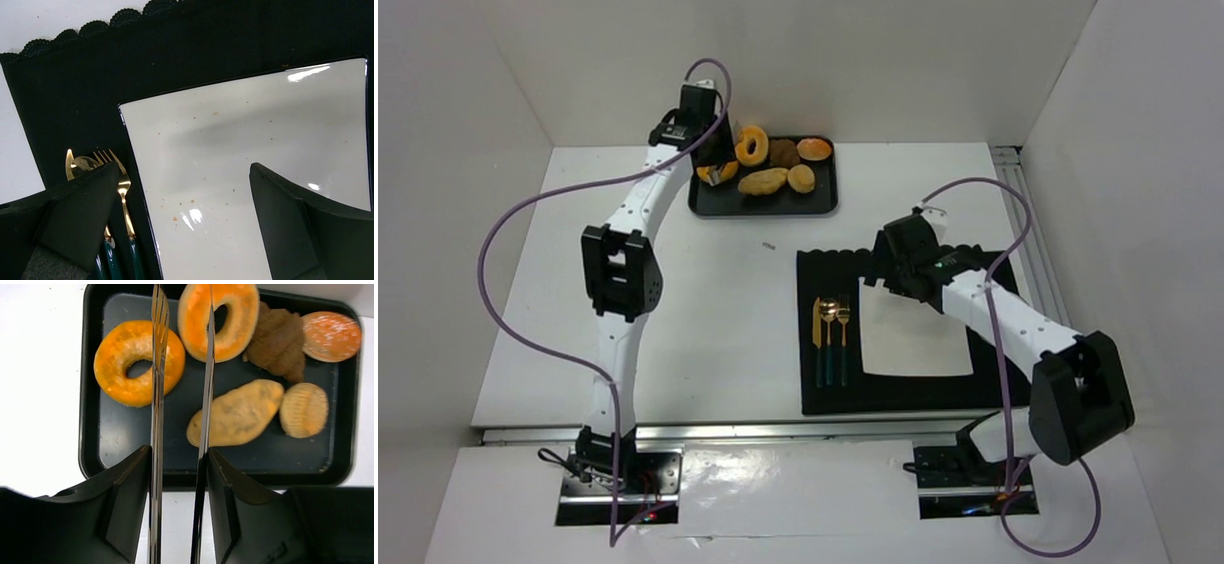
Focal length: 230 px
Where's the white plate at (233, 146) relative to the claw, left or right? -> right
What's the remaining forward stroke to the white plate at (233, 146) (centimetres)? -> 5.3
